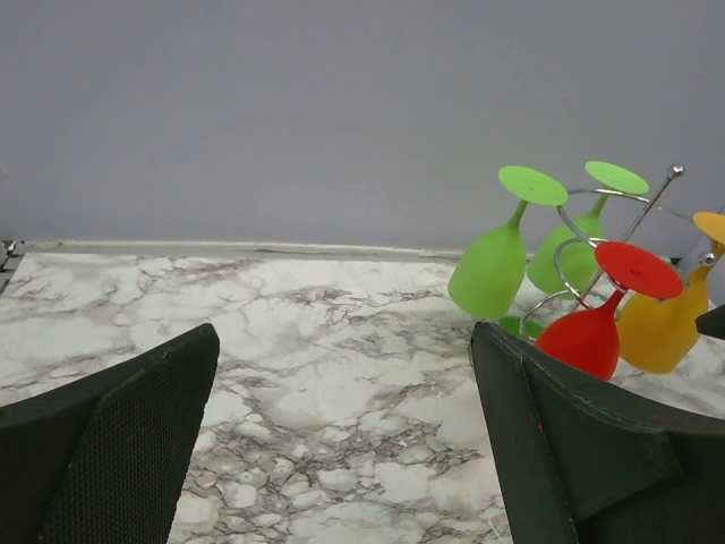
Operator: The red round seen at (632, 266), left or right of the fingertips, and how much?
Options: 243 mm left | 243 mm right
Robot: 243 mm right
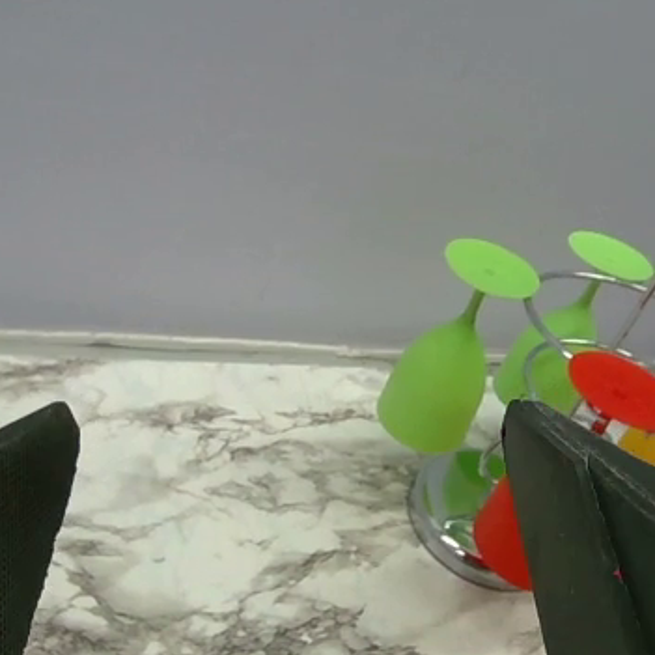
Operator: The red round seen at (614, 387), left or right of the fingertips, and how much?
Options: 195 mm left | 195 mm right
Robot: 195 mm right
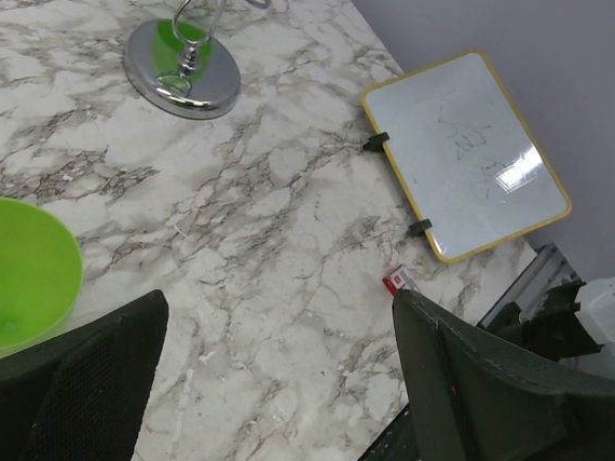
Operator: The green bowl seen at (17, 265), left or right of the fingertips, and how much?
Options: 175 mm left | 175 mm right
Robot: 175 mm left
